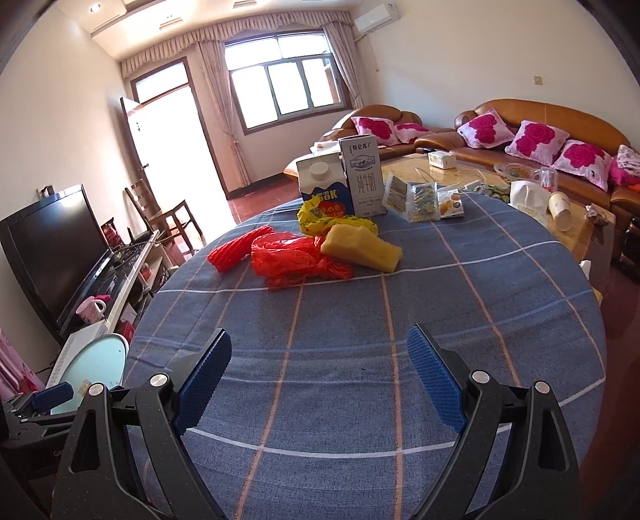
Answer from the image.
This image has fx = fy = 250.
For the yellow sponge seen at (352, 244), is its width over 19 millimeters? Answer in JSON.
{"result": true}
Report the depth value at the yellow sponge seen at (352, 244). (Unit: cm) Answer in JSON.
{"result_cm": 25.5}
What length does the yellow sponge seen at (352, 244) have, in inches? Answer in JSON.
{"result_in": 3.3}
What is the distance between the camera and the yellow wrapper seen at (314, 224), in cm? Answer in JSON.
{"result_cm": 32.8}
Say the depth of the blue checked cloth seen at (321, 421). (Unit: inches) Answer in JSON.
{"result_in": 5.7}
